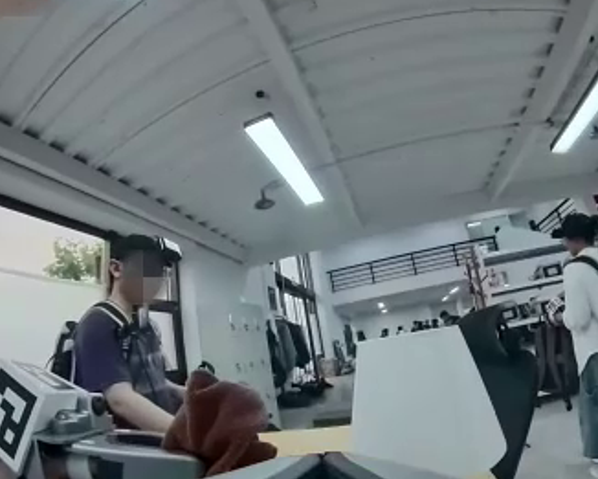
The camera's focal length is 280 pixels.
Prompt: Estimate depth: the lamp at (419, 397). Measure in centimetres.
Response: 24.0 centimetres.

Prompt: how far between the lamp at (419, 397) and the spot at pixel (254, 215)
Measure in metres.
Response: 3.587 metres.

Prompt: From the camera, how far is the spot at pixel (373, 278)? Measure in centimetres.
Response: 450.4 centimetres.

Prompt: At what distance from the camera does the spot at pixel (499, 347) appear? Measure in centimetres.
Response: 57.8 centimetres.

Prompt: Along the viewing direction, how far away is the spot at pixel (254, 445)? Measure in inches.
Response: 6.0 inches.

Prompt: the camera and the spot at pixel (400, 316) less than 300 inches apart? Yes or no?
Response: Yes.

